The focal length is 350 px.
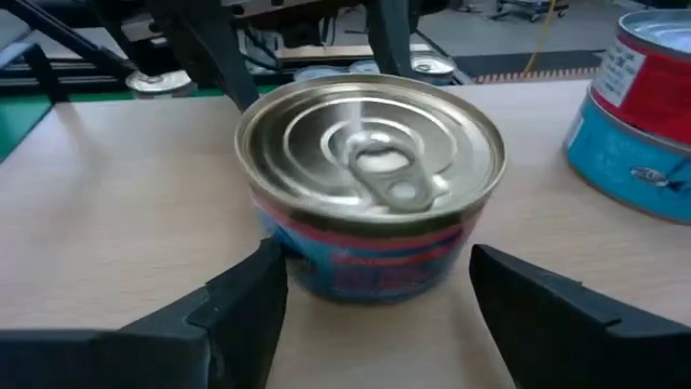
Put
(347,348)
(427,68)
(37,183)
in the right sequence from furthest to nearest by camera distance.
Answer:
1. (427,68)
2. (37,183)
3. (347,348)

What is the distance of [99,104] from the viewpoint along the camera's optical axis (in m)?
0.195

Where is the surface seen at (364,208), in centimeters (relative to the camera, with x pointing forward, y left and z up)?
(9.5, -0.4, -0.3)

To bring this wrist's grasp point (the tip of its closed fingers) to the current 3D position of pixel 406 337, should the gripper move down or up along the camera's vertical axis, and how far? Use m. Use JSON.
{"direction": "down", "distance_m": 0.023}

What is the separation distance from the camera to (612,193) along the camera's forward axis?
0.148 m

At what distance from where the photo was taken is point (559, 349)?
0.222ft

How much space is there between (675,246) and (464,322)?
3.48 inches

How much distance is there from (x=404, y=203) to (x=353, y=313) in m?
0.039

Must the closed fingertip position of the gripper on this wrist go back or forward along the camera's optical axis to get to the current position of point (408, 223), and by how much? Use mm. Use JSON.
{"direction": "back", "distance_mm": 22}

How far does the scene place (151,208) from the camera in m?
0.131

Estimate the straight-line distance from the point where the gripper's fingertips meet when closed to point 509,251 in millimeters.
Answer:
45

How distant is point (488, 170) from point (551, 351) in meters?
0.052

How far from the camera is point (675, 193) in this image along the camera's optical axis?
0.135 metres

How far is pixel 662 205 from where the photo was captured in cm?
13.8

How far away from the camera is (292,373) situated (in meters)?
0.092

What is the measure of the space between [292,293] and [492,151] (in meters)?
0.078

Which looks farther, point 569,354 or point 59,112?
point 59,112

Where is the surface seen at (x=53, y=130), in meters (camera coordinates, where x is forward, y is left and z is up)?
(0.172, 0.147, 0.032)

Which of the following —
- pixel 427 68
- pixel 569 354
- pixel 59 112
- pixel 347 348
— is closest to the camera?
pixel 569 354

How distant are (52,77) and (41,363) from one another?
0.228 metres

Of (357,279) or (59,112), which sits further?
(59,112)

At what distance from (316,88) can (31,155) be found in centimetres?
13.5

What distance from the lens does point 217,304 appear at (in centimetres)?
6.6

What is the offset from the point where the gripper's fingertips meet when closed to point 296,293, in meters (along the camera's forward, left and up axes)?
(0.003, 0.028, -0.013)

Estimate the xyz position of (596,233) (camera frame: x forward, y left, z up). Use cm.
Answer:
(12.8, -9.1, -1.4)

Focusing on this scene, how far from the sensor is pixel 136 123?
0.181 meters
